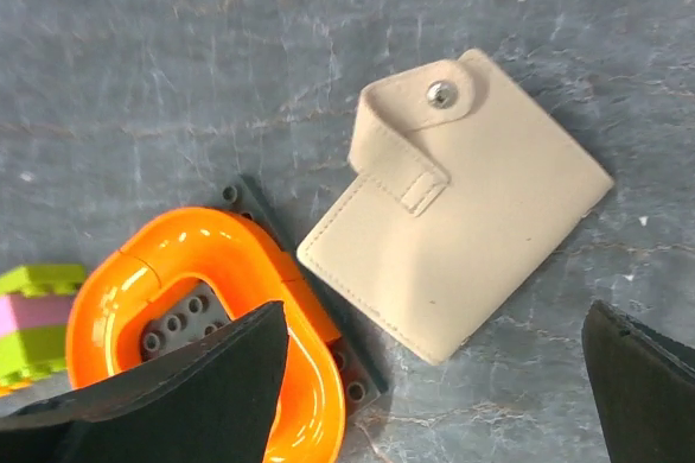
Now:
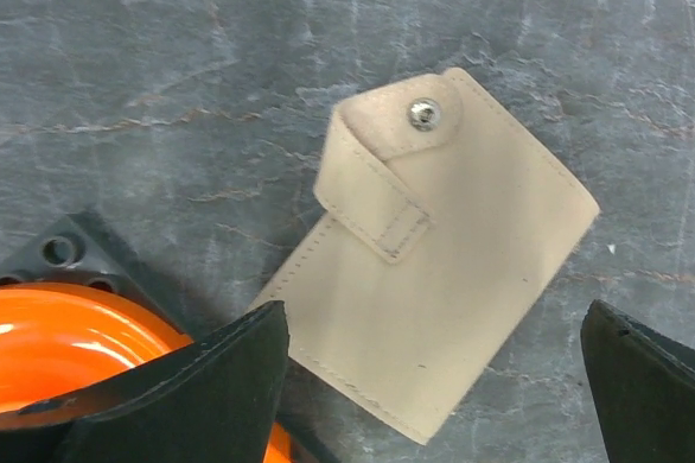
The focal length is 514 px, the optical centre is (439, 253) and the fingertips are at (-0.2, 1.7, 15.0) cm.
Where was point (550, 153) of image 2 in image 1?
[559, 125]
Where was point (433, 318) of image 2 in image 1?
[444, 264]
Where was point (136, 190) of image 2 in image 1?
[279, 162]
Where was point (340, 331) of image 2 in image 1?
[369, 267]
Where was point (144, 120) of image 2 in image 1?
[287, 118]
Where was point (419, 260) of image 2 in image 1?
[434, 215]
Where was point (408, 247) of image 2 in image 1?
[424, 205]
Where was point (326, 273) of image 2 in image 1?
[359, 222]
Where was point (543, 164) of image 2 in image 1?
[551, 134]
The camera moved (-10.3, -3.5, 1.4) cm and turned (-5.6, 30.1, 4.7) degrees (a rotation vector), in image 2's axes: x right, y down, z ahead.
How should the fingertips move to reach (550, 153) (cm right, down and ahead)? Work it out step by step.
Match in image 1: (559, 125)
Lens distortion: small
Without the rotation = (559, 125) rotated by (5.6, -30.1, -4.7) degrees = (268, 67)
Disparity in x = 268 - 550 = -282 px
Pixels from centre = 268 - 439 = -171 px
Depth = (focal length × move right - pixels from centre × move ahead) / disparity = (514 × (-10.3) - (-171) × 1.4) / (-282) = (-5294.2 - (-239.4)) / (-282) = -5054.8 / (-282) = 17.9 cm
Right of the camera = (x - centre x) × depth / focal length = (550 - 439) × 17.9 / 514 = 3.9 cm
Down from the camera = (y - centre y) × depth / focal length = (153 - 253) × 17.9 / 514 = -3.5 cm
Offset = (right, down, depth) - fingertips = (3.9, -3.5, 17.9) - (-0.2, 1.7, 15.0) = (4.1, -5.2, 2.9) cm
Would closing now pinch that exact spot? no
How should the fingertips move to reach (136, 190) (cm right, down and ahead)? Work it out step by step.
Match in image 1: (279, 162)
Lens distortion: small
Without the rotation = (279, 162) rotated by (5.6, -30.1, -4.7) degrees = (-147, 91)
Disparity in x = -147 - 136 = -283 px
Pixels from centre = -147 - 439 = -586 px
Depth = (focal length × move right - pixels from centre × move ahead) / disparity = (514 × (-10.3) - (-586) × 1.4) / (-283) = (-5294.2 - (-820.4)) / (-283) = -4473.8 / (-283) = 15.8 cm
Right of the camera = (x - centre x) × depth / focal length = (136 - 439) × 15.8 / 514 = -9.3 cm
Down from the camera = (y - centre y) × depth / focal length = (190 - 253) × 15.8 / 514 = -1.9 cm
Offset = (right, down, depth) - fingertips = (-9.3, -1.9, 15.8) - (-0.2, 1.7, 15.0) = (-9.1, -3.6, 0.8) cm
Would closing now pinch that exact spot? no
